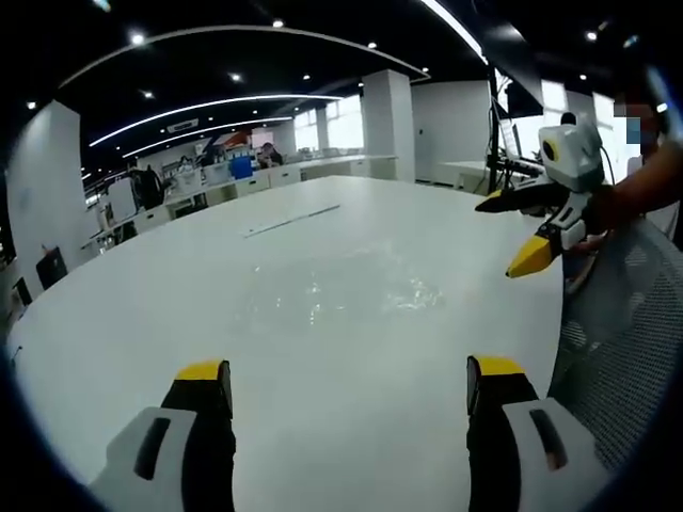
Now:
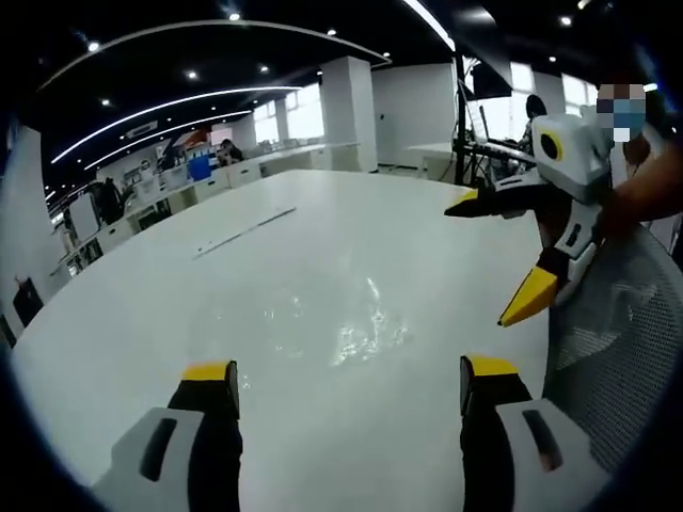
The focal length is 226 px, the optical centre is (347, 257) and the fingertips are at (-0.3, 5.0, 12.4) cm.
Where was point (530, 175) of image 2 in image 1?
[542, 177]
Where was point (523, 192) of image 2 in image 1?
[536, 189]
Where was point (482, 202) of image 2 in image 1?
[504, 199]
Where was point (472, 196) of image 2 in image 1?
[496, 195]
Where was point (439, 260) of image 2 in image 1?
[466, 252]
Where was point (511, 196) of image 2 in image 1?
[527, 193]
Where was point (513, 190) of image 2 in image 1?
[528, 189]
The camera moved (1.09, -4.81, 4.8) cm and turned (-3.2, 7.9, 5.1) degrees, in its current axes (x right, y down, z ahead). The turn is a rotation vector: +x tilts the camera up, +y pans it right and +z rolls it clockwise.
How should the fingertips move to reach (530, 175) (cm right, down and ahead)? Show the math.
Same point in image 1: (542, 177)
Lens distortion: too large to triangulate
Estimated depth ≈ 17.9 cm
Right of the camera ≈ 20.7 cm
Down from the camera ≈ -9.3 cm
From the fingertips = (right, down, depth) - fingertips = (20.7, -9.3, 17.9) - (-0.3, 5.0, 12.4) = (21.0, -14.3, 5.5) cm
If I closed now, would that point be between the fingertips? no
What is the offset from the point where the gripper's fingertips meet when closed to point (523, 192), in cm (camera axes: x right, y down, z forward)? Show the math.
Same point in image 1: (536, 189)
Lens distortion: too large to triangulate
Estimated depth ≈ 17.5 cm
Right of the camera ≈ 18.3 cm
Down from the camera ≈ -6.8 cm
From the fingertips = (right, down, depth) - fingertips = (18.3, -6.8, 17.5) - (-0.3, 5.0, 12.4) = (18.6, -11.8, 5.1) cm
If I closed now, would that point be between the fingertips? no
